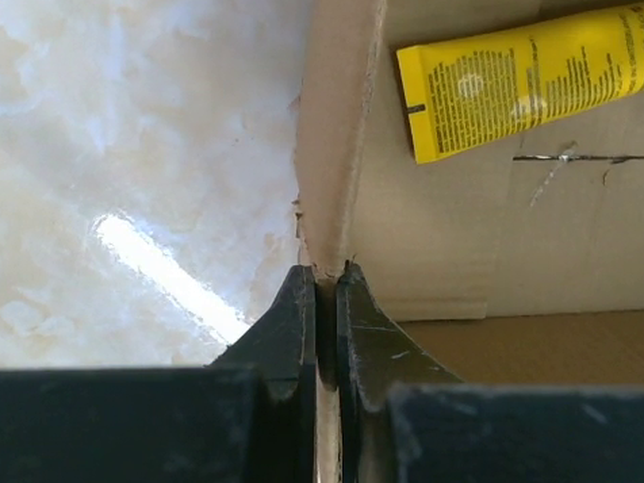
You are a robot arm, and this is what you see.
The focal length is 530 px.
From the camera's point of view, how much farther is the spot at (547, 165) than the spot at (195, 2)? Round it. It's 4 cm deeper.
Depth reading at the spot at (275, 64)? Round it. 20 cm, roughly.
Compared to the spot at (152, 64), how much farther from the lens is the spot at (562, 179)? Round it. Close to 3 cm.
Estimate the true distance between the spot at (562, 179) and the spot at (618, 115). Round it. 4 cm or so.
Can you tell how far the spot at (194, 160) is from the camera? Round it. 21 cm or so.
Q: distance between the spot at (195, 2) and the spot at (152, 64)? Round it. It comes to 3 cm.
How far does the spot at (618, 115) lie from the point of view of this shot? Round it. The spot at (618, 115) sits about 22 cm away.
